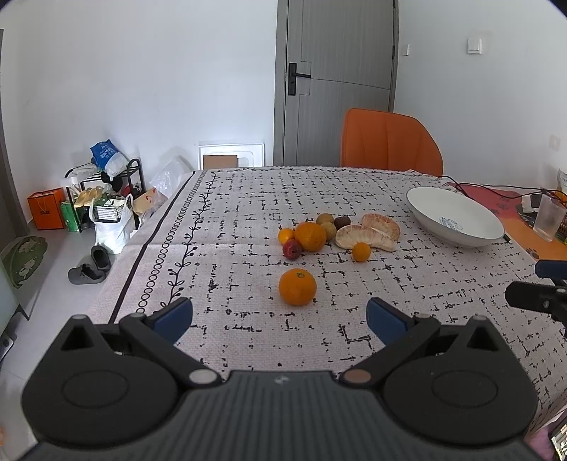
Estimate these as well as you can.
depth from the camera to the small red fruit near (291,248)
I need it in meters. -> 0.323
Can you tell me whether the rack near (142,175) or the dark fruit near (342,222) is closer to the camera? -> dark fruit
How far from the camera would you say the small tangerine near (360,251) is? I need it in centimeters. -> 32.5
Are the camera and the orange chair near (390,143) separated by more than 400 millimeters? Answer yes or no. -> yes
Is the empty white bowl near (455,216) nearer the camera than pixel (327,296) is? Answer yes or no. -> no
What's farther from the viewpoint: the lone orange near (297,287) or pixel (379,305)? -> lone orange near (297,287)
